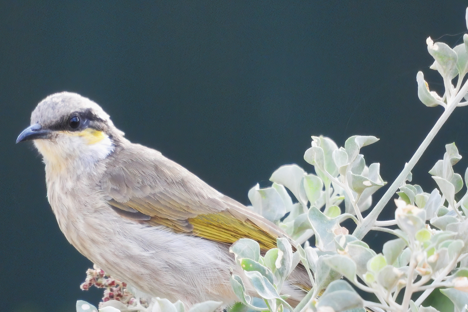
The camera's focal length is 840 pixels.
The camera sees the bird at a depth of 33.9 centimeters.
